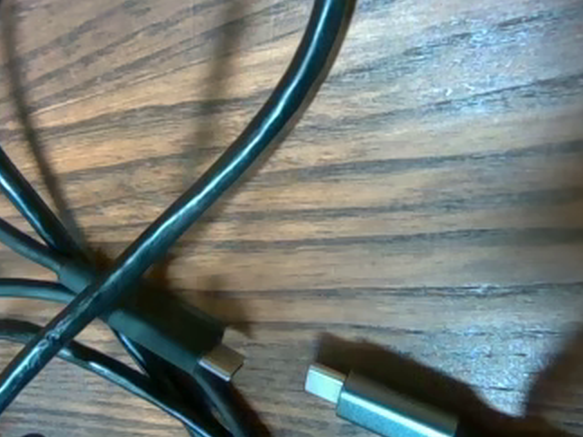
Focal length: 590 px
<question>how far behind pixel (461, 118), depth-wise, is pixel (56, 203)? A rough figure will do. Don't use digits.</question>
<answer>Four centimetres</answer>
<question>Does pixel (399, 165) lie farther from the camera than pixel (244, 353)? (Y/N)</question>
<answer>N</answer>
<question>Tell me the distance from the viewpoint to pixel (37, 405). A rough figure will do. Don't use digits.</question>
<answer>Sixteen centimetres</answer>
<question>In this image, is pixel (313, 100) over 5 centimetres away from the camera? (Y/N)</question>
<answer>Y</answer>
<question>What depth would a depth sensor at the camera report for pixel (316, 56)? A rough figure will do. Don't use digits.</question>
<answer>Nine centimetres</answer>
